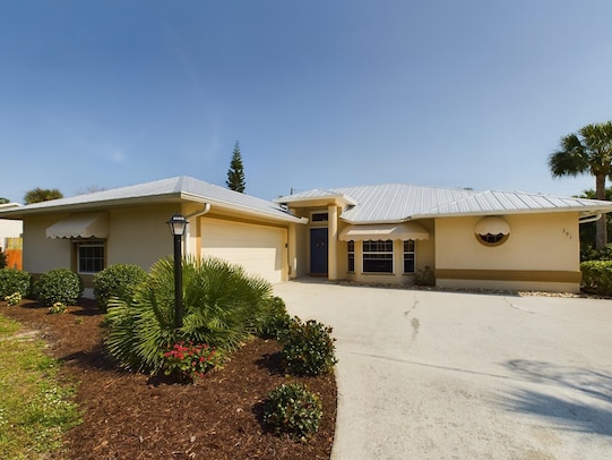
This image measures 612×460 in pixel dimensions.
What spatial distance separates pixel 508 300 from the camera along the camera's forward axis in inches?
429

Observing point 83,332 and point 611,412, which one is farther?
point 83,332

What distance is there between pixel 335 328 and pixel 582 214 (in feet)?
43.5

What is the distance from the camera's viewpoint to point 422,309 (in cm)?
943

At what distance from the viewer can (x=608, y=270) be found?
11.5m

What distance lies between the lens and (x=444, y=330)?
23.6 ft

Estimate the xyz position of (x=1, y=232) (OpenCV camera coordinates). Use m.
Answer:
(-24.19, 0.28, 22.48)

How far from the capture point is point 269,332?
6096 mm

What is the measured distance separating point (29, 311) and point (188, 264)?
7.37 m

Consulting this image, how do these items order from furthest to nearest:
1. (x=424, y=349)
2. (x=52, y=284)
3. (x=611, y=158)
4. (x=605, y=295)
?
(x=611, y=158)
(x=605, y=295)
(x=52, y=284)
(x=424, y=349)

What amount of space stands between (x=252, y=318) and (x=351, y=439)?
10.3 ft

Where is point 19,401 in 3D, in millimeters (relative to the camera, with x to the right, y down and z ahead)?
(-3947, 2371, 3840)

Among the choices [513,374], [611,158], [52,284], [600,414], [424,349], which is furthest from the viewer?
[611,158]

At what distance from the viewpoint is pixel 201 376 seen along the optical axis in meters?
4.32

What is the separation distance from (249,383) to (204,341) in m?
1.06

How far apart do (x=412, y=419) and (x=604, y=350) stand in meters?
5.19

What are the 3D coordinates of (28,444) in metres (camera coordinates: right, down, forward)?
(-3.00, 2.32, 3.00)

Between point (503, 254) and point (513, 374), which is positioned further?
point (503, 254)

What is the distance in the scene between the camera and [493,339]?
21.3ft

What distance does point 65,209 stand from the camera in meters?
11.1

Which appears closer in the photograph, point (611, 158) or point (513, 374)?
point (513, 374)

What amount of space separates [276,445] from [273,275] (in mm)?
11886

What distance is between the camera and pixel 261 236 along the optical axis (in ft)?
45.5
